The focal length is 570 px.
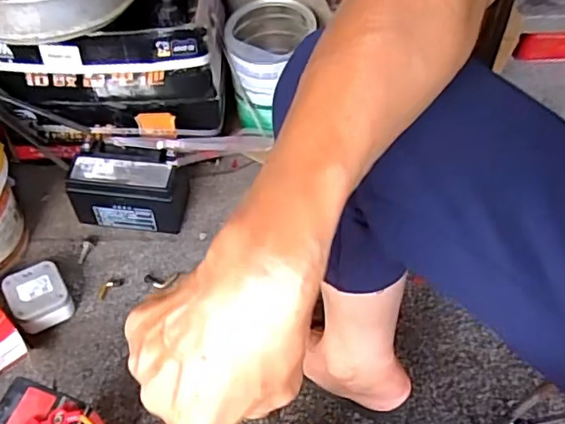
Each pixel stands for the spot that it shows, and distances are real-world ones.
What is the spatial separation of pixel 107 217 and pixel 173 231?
0.307ft

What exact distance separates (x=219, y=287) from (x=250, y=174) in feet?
2.099

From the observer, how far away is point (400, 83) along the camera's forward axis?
0.277 m

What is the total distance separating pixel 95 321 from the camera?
2.313 ft

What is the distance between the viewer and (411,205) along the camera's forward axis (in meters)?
0.358

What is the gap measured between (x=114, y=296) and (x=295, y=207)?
54.1 centimetres

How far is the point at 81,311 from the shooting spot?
2.354ft

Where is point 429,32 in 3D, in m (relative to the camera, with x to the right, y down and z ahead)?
(0.066, -0.081, 0.283)

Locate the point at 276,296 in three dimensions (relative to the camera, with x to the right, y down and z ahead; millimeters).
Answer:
(-4, 37, 244)

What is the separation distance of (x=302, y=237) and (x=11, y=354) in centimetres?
54.8

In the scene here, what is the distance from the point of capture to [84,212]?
2.625 feet

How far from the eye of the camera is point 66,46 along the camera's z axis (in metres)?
0.711

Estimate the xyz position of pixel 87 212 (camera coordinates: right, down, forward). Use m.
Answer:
(-0.283, 0.003, 0.801)

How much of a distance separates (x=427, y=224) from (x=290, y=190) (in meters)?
0.136

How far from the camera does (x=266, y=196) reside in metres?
0.258

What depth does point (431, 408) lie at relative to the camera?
0.666m

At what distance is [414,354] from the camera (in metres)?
0.707
